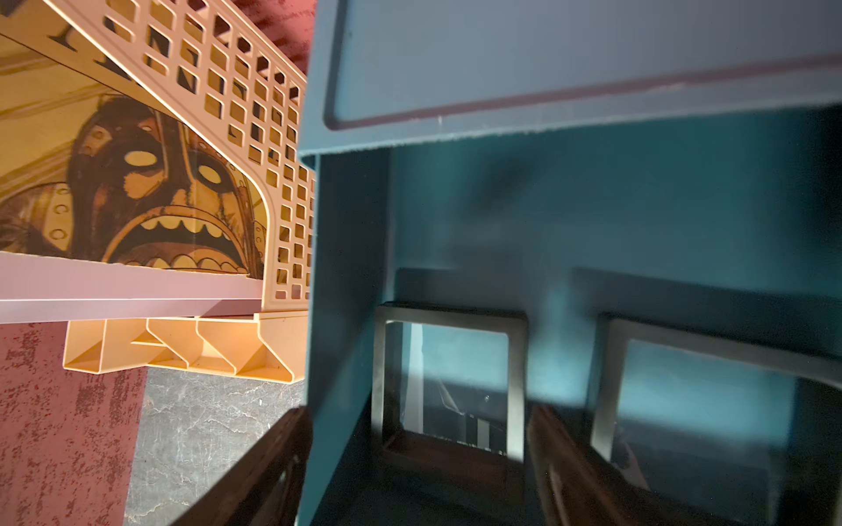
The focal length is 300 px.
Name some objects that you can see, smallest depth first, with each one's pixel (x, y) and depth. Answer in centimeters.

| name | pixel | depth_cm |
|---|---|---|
| gray rectangular frame | [620, 355] | 10.9 |
| gray rectangular frame | [383, 424] | 14.4 |
| beige plastic organizer | [205, 61] | 23.8 |
| beige plastic basket | [205, 61] | 23.8 |

